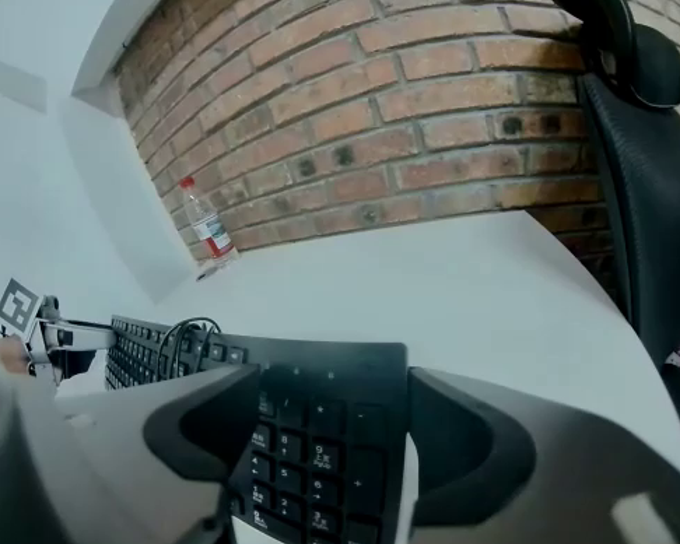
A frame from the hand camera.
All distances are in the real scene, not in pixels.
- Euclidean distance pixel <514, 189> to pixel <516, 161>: 0.048 m
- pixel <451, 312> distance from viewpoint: 0.195 m
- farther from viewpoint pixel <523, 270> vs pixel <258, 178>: pixel <258, 178>
